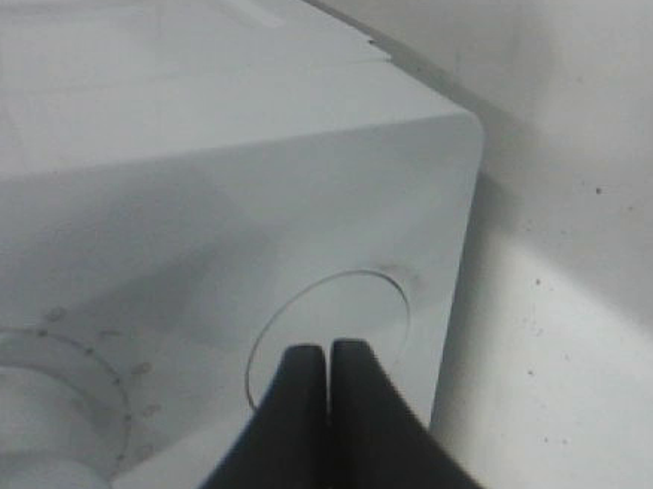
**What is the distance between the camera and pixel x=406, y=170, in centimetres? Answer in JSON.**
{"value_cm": 13.1}

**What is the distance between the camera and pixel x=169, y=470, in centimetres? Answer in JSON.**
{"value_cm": 13.1}

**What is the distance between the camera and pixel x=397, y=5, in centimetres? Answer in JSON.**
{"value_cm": 17.8}

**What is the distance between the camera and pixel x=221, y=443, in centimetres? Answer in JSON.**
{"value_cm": 13.5}

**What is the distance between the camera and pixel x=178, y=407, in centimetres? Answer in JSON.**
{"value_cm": 12.6}

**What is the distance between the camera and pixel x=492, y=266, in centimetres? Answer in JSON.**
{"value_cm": 16.3}

